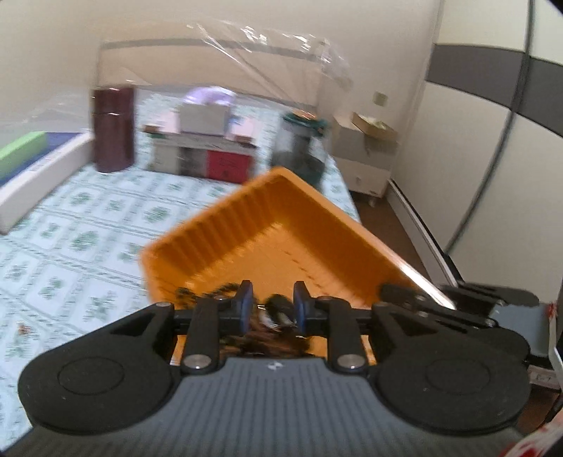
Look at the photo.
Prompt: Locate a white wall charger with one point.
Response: Not visible.

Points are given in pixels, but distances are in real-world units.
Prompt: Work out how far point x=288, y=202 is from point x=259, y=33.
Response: 149.0 cm.

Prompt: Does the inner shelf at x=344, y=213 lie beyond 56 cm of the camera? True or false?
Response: Not visible.

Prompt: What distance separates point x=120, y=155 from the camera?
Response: 48.4 cm.

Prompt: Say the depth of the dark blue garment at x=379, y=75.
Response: Can't see any dark blue garment.

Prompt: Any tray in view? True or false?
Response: True.

